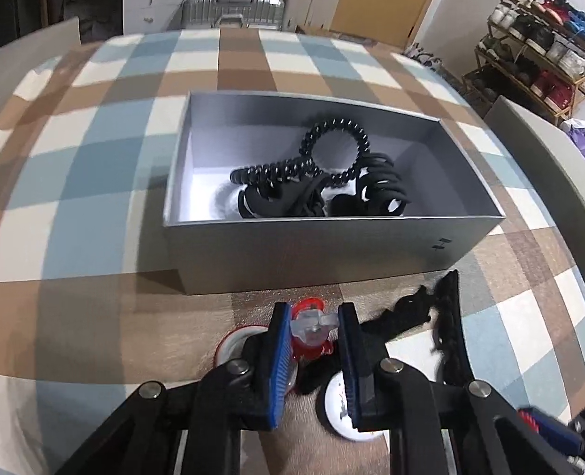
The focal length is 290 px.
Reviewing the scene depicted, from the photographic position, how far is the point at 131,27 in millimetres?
1074

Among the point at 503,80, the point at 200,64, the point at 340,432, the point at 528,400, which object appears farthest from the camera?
the point at 503,80

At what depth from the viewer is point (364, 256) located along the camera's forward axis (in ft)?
0.479

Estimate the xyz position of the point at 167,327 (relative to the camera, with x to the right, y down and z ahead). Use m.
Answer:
(-0.067, 0.047, 0.138)

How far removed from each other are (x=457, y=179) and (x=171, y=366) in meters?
0.215

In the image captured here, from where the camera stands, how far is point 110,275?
146 millimetres

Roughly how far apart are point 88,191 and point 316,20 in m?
1.622

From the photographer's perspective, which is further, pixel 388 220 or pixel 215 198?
pixel 215 198

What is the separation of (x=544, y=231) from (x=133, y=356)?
1.390ft

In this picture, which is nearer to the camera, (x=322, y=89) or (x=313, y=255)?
(x=313, y=255)

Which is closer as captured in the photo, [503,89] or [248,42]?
[248,42]

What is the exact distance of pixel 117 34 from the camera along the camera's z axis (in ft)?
3.679

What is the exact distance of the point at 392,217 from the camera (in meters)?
0.120

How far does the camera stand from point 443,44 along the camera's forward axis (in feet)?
5.416

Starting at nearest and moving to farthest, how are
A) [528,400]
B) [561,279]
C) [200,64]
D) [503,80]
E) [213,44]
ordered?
[528,400] → [561,279] → [200,64] → [213,44] → [503,80]

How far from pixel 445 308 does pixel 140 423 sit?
0.179 m

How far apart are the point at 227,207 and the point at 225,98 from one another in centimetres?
6.9

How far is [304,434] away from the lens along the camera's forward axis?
121mm

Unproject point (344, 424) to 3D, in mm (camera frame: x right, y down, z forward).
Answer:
(24, 92, 120)

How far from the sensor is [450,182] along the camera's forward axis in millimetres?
187

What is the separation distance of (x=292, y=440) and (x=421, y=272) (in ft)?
0.450

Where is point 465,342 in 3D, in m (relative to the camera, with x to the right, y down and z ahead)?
(0.109, 0.067, 0.151)

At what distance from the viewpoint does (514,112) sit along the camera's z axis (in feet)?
1.159
